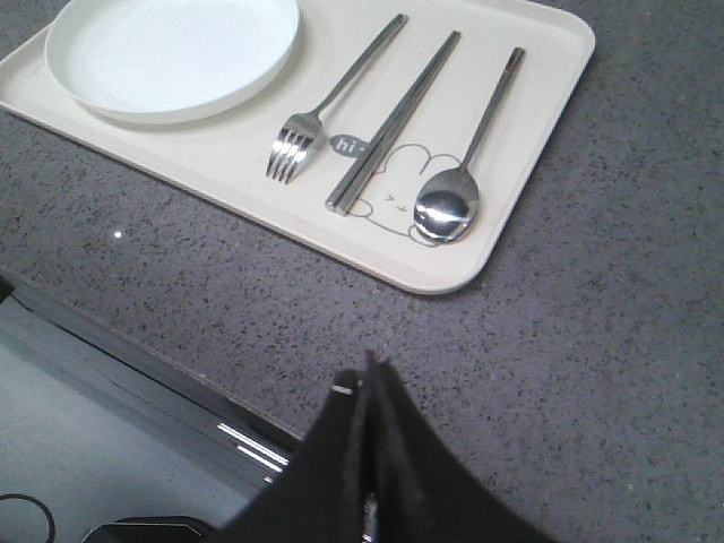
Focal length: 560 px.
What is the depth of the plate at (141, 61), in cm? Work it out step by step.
Physical span ≈ 17.1 cm
Opposite edges: (46, 62), (284, 62)
Apparent span = 284 - 46 = 238 px
Depth = focal length × physical span / apparent span = 560 × 17.1 / 238 = 40.2 cm
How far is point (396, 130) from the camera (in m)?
0.371
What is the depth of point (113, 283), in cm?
31.8
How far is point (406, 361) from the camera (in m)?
0.288
